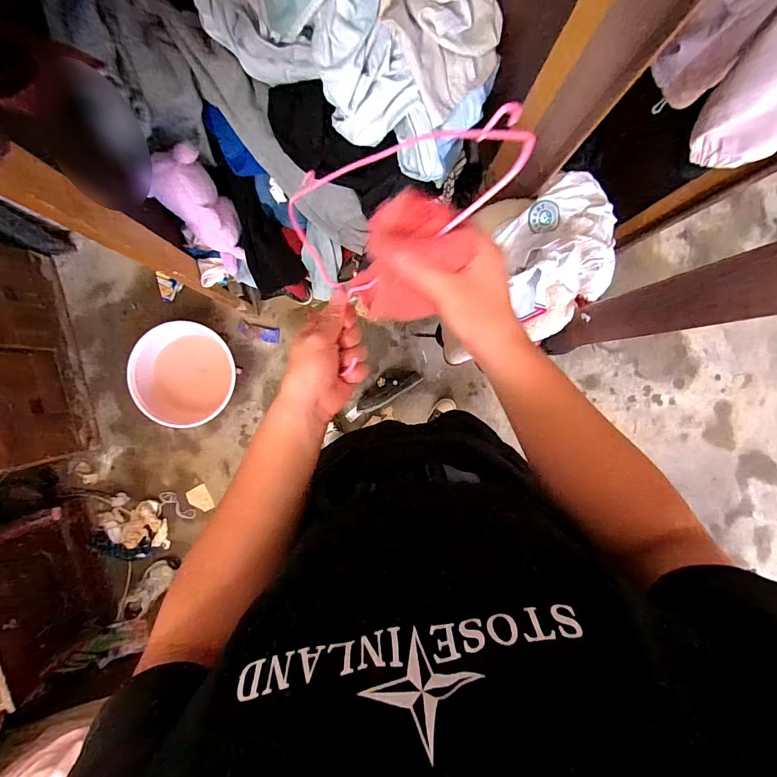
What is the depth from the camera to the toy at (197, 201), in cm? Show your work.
Opposite edges: (150, 157), (244, 252)
Physical size across the line of sight: about 30.7 cm
Size in the image = sqrt((244 - 150)^2 + (252 - 157)^2) = 134 px
Focal length: about 380 px
Distance = focal length * physical size / size in the image = 380 * 30.7 / 134 = 87.1 cm
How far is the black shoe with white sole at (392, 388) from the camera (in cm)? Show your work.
Opposite edges: (356, 410), (415, 370)
Physical size across the line of sight: about 27.4 cm
Size in the image = sqrt((415 - 356)^2 + (410 - 370)^2) = 71 px
Distance = focal length * physical size / size in the image = 380 * 27.4 / 71 = 146.6 cm
